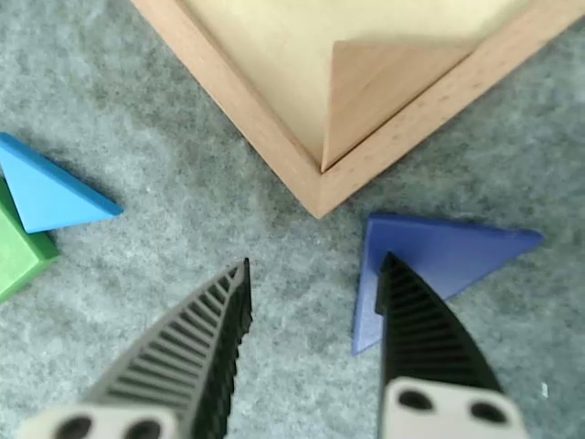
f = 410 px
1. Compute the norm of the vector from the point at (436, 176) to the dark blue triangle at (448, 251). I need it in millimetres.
The Euclidean distance from the point at (436, 176) to the dark blue triangle at (448, 251) measures 22 mm.
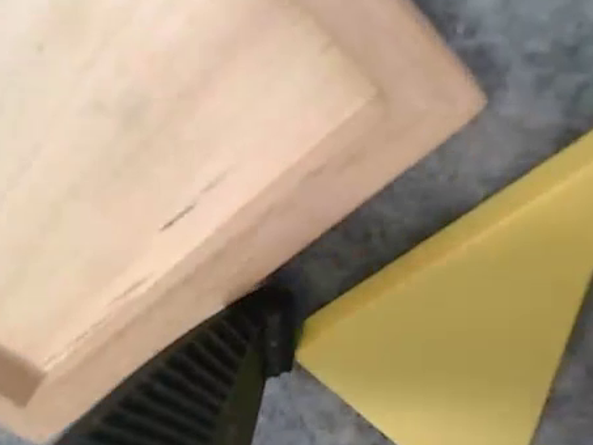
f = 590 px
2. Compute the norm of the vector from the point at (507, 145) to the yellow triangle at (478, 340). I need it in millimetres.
The Euclidean distance from the point at (507, 145) to the yellow triangle at (478, 340) measures 40 mm.
